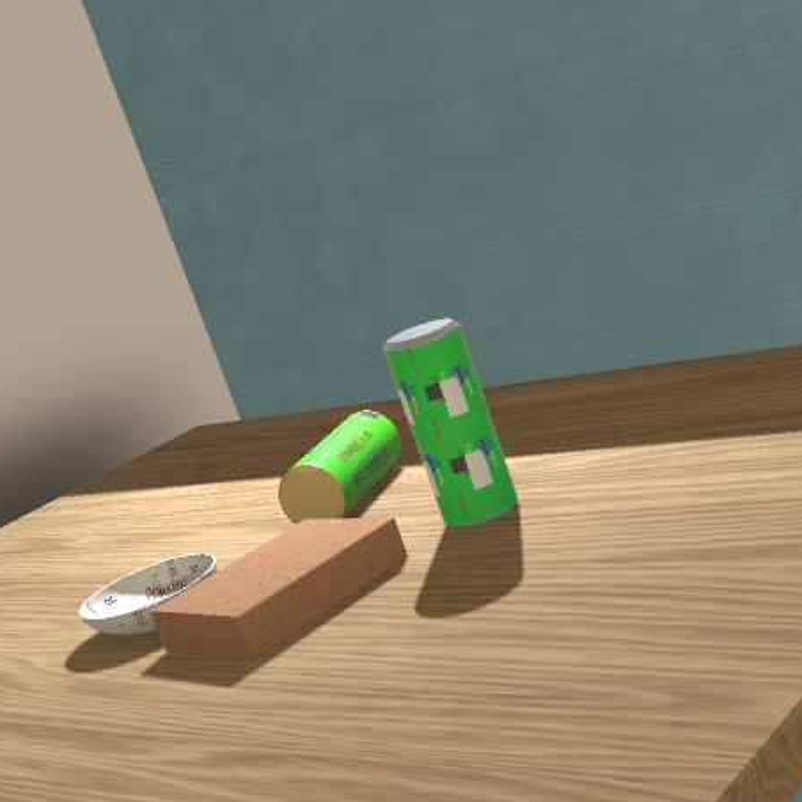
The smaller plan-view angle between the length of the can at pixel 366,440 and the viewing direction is 24°.
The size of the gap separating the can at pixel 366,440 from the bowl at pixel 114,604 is 76 mm.
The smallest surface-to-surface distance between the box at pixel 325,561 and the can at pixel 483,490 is 39 mm.
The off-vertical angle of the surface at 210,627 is 0°.
